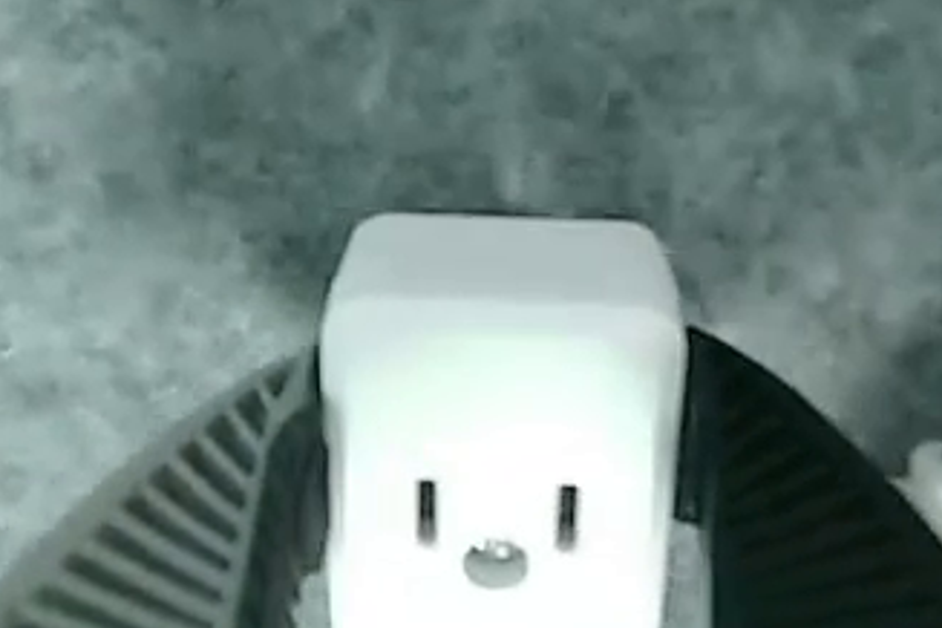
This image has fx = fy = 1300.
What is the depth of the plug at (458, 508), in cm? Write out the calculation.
Real size: about 2.9 cm
Opposite edges: (333, 505), (670, 515)
Size in the image = sqrt((670 - 333)^2 + (515 - 505)^2) = 337 px
Depth = focal length * real size / size in the image = 1300 * 2.9 / 337 = 11.2 cm
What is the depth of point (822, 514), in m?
0.099
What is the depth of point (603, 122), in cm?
11.8
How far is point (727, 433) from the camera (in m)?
0.109
